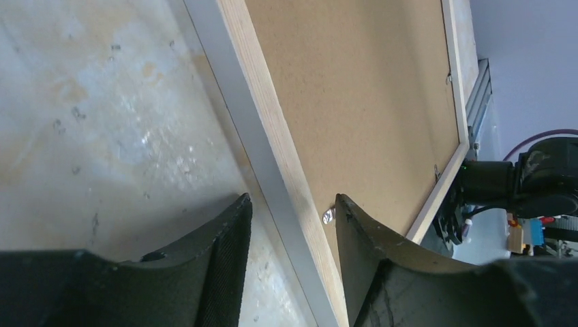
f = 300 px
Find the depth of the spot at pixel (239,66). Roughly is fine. 5 inches.
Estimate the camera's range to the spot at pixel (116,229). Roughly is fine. 4 inches.
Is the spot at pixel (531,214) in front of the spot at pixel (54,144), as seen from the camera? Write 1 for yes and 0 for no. 0
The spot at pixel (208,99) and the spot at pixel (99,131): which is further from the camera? The spot at pixel (208,99).
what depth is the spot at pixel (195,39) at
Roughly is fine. 5 inches.
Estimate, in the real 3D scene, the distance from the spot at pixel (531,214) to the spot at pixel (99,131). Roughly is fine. 17 inches.
